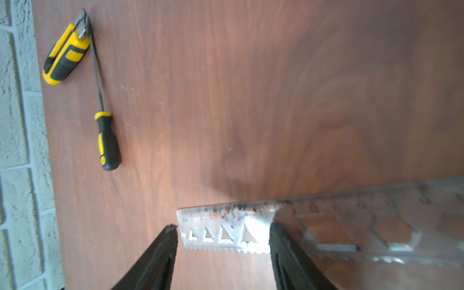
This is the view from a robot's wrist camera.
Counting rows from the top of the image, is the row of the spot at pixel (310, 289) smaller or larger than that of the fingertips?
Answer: larger
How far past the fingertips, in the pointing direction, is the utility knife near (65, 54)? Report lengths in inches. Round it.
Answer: approximately 6 in
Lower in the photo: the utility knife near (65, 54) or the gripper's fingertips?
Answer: the gripper's fingertips
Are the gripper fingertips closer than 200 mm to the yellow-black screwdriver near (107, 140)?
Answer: yes
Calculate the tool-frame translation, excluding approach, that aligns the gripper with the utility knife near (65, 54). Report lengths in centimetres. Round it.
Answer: left: 20 cm, up: 9 cm
